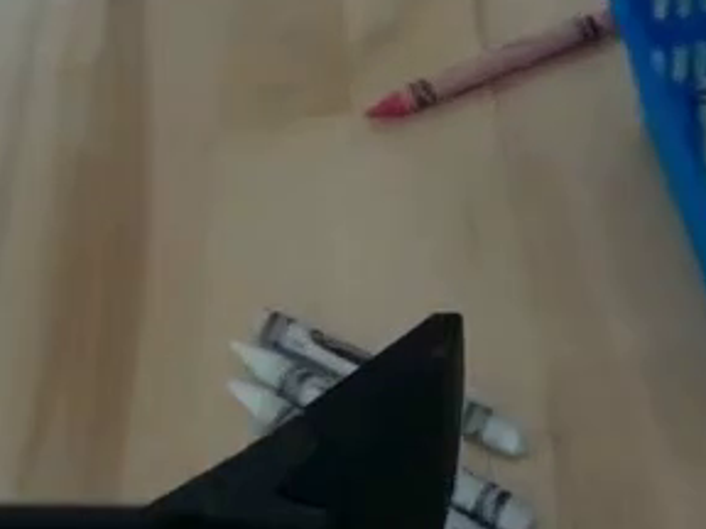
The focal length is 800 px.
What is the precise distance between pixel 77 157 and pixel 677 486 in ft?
0.705

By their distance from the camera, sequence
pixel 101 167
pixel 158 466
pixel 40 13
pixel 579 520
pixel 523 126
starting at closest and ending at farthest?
pixel 579 520
pixel 158 466
pixel 523 126
pixel 101 167
pixel 40 13

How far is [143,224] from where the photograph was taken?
0.264 m

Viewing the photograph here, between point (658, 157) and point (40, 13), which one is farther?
point (40, 13)

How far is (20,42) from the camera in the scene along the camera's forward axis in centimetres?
32.4

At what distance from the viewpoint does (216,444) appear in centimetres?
21.9

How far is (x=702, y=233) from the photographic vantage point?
0.498 feet

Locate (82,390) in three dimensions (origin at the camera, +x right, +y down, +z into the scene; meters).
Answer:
(-0.071, 0.034, 0.238)

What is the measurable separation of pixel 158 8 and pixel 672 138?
21.9 cm

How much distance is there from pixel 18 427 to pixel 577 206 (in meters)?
0.164

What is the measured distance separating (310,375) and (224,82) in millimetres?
122

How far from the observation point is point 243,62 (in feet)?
0.957

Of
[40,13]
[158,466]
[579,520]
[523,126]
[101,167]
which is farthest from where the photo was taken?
[40,13]

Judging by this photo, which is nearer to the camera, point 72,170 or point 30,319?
point 30,319

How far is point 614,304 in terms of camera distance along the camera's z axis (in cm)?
20.9

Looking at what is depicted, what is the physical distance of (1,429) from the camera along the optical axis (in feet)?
0.780

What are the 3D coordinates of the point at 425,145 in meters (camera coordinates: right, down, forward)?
(0.023, -0.038, 0.253)

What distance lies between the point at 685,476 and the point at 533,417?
0.040 meters

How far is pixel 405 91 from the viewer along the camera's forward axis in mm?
261

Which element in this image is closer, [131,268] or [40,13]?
[131,268]

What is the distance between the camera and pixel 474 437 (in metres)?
0.199

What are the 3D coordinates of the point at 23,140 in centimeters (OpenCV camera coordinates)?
(-10.8, -4.3, 29.5)

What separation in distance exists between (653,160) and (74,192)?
7.24 inches
